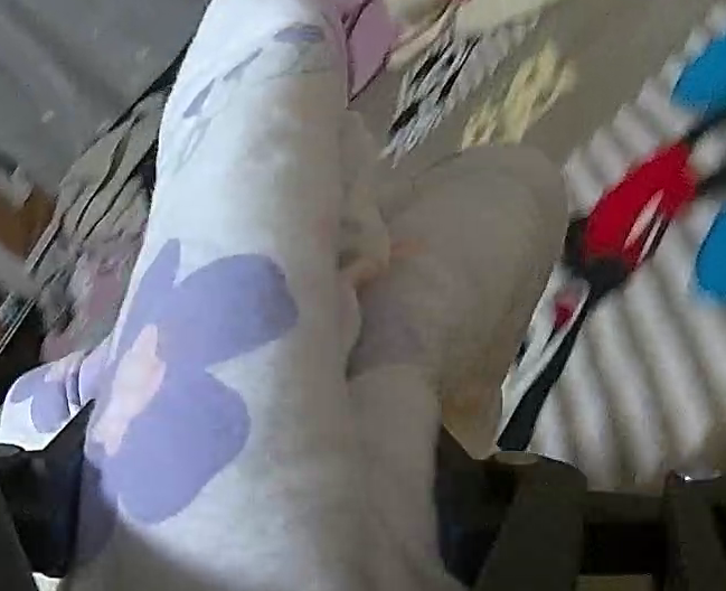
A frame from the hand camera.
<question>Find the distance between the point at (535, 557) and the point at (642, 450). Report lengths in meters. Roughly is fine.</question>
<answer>0.28 meters</answer>
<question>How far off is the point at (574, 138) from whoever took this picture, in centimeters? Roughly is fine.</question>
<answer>55 centimeters</answer>
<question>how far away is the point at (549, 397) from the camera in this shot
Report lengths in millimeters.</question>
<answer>408 millimeters</answer>
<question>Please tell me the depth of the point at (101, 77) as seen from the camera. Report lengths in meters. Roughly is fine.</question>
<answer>1.75 meters</answer>
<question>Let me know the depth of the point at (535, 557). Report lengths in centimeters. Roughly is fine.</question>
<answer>8 centimeters</answer>
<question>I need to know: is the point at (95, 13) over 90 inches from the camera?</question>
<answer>no</answer>
